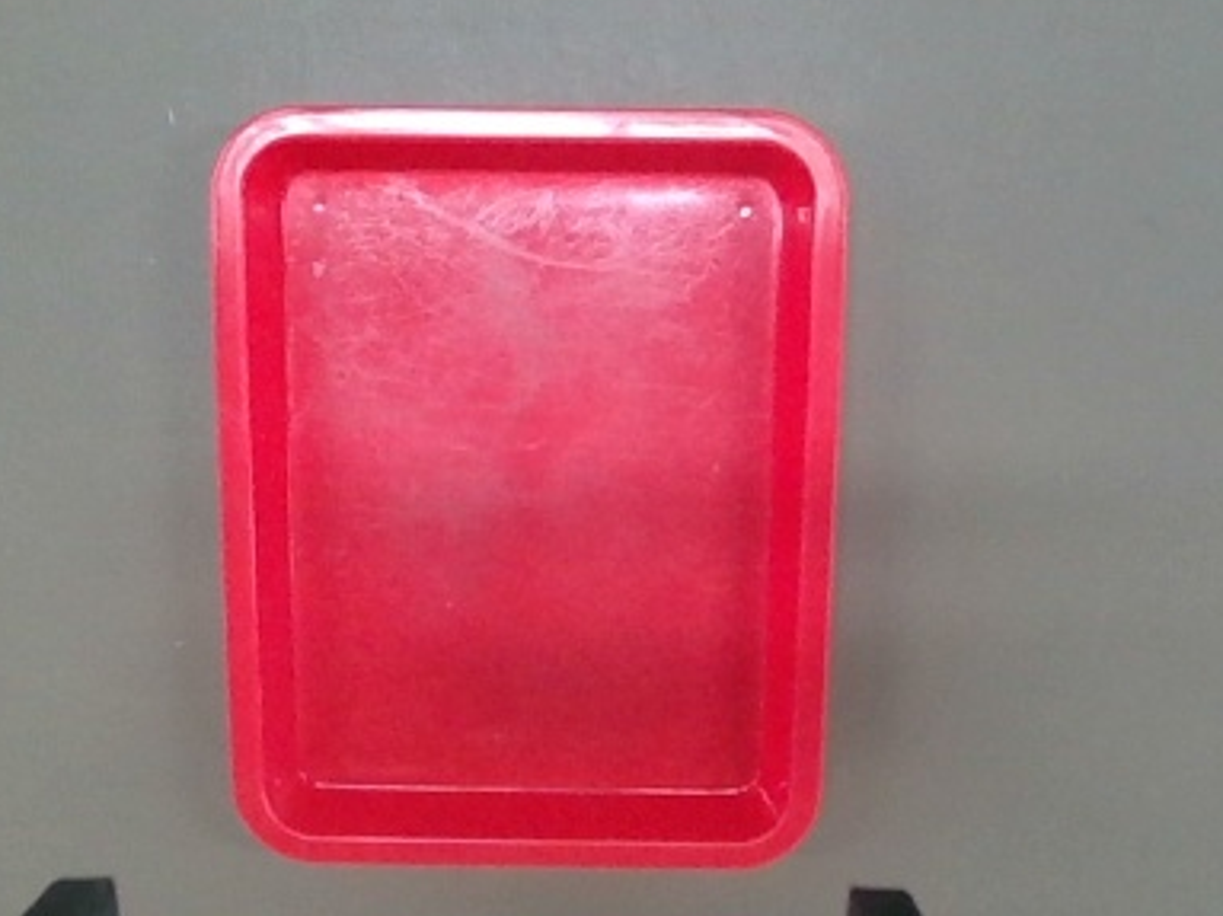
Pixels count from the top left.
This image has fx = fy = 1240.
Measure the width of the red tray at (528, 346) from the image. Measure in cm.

roughly 26.5 cm

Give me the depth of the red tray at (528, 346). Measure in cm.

roughly 55.4 cm

